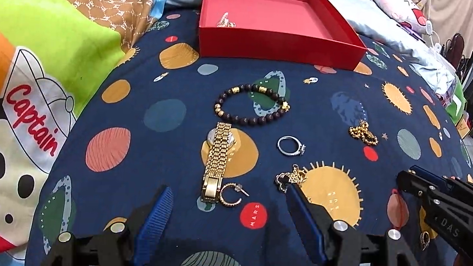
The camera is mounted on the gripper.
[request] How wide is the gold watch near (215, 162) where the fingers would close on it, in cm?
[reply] 1.5 cm
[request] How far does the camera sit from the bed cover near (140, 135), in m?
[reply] 0.166 m
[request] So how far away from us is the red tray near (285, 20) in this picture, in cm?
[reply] 31.6 cm
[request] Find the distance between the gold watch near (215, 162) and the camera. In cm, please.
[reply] 15.3 cm
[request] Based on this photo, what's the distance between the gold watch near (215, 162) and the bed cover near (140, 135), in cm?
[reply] 7.3 cm
